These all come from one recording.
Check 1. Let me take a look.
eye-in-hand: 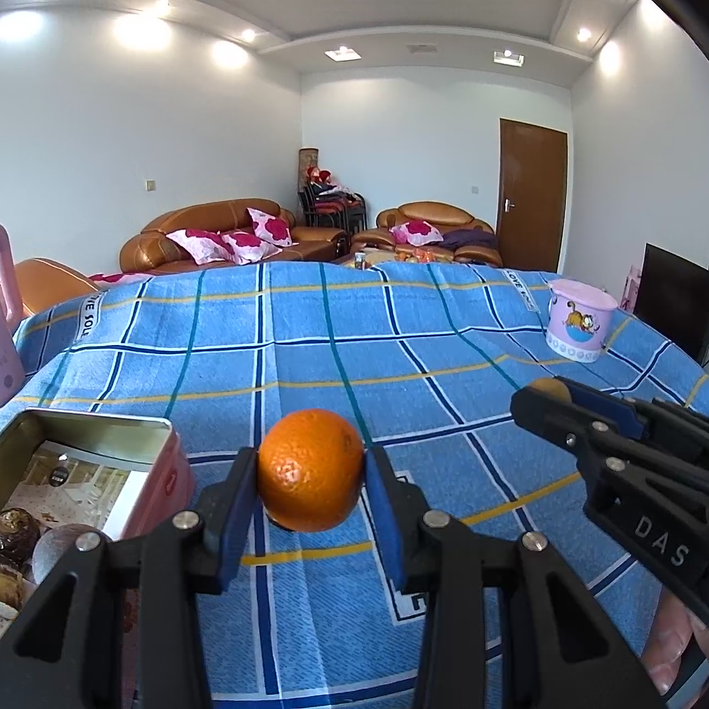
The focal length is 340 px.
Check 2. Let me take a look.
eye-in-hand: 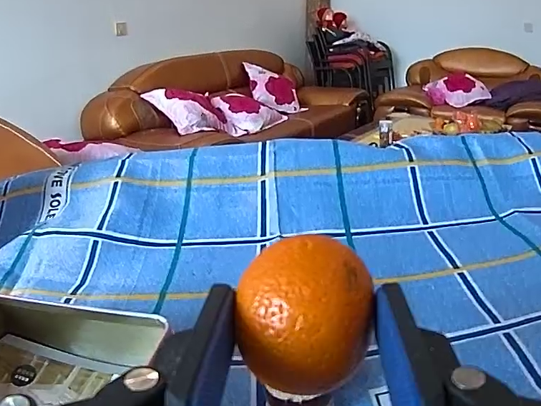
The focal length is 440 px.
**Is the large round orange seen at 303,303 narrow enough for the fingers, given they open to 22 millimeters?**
no

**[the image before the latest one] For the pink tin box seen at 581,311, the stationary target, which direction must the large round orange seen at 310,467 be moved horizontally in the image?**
right

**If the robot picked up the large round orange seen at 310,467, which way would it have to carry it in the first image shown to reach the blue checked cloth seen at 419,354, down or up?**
up

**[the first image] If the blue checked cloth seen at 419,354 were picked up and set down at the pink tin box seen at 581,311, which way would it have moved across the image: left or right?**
right

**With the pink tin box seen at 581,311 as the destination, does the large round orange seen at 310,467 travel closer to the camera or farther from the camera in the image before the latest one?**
farther

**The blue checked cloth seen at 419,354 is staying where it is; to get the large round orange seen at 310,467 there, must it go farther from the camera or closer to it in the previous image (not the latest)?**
farther

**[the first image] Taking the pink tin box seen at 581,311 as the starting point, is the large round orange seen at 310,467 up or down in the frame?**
down

